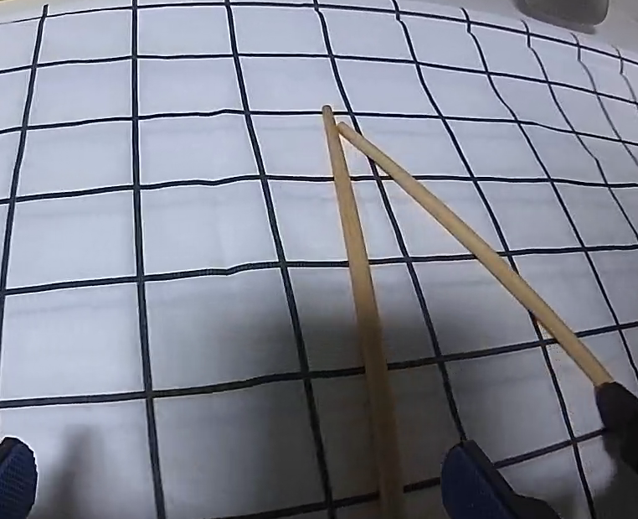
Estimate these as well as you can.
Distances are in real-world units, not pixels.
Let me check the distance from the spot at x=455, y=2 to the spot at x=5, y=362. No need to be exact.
Approx. 357mm.
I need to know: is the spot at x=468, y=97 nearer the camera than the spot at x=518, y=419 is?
No.
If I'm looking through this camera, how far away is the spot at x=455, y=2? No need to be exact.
Approx. 334mm.
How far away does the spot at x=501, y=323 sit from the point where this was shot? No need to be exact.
Approx. 179mm.
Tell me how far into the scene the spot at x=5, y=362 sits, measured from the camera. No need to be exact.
Approx. 130mm.
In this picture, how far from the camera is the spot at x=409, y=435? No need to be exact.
Approx. 147mm.
